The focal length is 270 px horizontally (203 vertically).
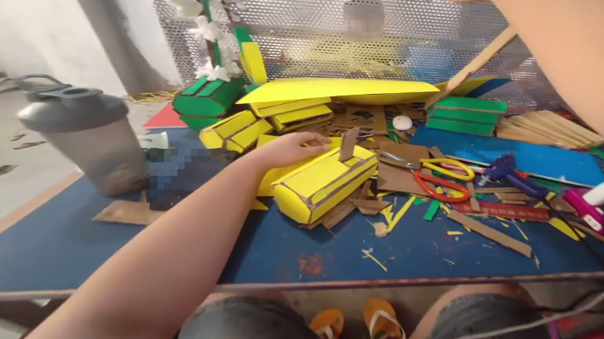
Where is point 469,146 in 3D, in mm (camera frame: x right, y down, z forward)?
(376, -62, 534)

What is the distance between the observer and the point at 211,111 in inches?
23.41

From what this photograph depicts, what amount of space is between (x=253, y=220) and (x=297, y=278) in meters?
0.12

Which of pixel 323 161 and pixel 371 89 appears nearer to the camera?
pixel 323 161

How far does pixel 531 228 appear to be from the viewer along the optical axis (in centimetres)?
37.8

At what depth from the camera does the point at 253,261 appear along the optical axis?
39.4 centimetres

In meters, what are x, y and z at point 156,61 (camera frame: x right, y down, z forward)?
(-1.223, -1.258, 2.467)

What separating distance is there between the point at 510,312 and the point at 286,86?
0.74m

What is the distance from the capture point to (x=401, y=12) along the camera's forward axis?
0.92 meters

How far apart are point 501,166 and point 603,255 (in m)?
0.21

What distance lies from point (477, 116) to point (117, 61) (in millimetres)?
2894

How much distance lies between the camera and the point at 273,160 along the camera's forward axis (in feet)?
1.48

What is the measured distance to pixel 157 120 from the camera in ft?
2.28

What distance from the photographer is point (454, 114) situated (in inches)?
21.03

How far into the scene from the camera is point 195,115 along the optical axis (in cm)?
60.7

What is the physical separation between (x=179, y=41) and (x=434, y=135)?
709 millimetres

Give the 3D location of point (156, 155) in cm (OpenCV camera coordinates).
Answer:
(-26.0, -4.7, 58.8)

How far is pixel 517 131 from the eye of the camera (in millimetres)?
560

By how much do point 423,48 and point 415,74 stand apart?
0.15 m
